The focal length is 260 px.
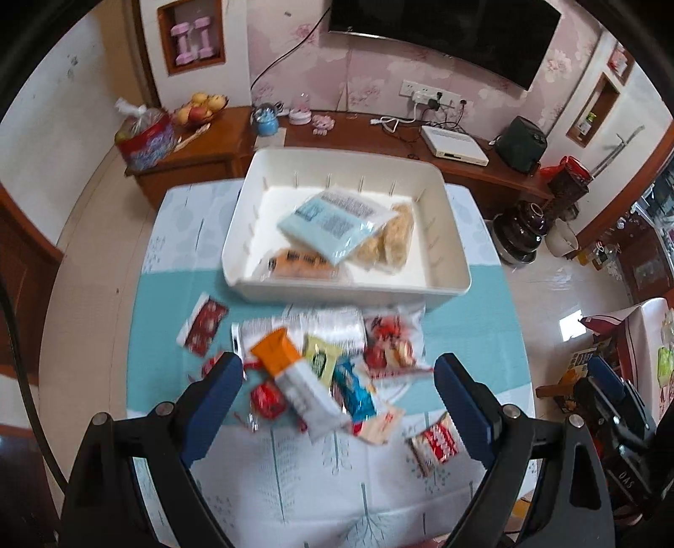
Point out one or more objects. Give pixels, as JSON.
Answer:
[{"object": "white bin", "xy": [446, 290]}]

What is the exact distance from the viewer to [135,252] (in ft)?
3.58

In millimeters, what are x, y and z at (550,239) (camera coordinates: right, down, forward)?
(1563, -342, 1374)

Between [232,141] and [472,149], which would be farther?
[472,149]

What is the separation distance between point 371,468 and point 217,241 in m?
0.41

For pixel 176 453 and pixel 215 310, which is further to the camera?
pixel 215 310

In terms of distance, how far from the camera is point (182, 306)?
13.63 inches

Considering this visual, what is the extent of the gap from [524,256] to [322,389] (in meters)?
1.49

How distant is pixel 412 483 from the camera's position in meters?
0.27

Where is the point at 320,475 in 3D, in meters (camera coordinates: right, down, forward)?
(-0.019, 0.243, 0.269)

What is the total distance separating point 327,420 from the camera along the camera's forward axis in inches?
9.71

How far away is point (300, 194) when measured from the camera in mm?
449

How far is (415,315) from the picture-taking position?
1.034 feet

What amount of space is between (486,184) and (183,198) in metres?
1.33

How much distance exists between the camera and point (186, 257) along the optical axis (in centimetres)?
38.0

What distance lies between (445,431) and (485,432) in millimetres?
293

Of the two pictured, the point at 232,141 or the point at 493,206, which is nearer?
the point at 232,141

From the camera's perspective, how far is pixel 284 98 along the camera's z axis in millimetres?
1031
